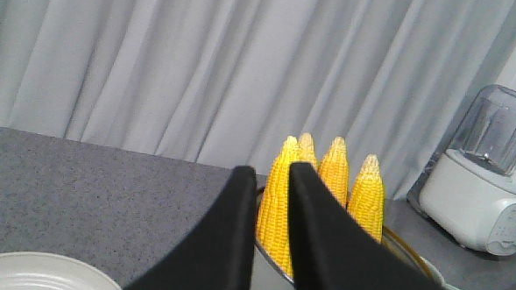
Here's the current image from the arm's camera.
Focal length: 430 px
image from the wrist: is it up or down to get on the white plate at 45,282
Tell me briefly.
Down in the wrist-cam view.
Could you work out how far sideways the hand has to go to line up with the white plate at 45,282? Tell me briefly.
For the white plate at 45,282: 23 cm to the left.
Going 20 cm along the direction the fingers point: short of the white plate at 45,282 still? Answer yes or no.
Yes
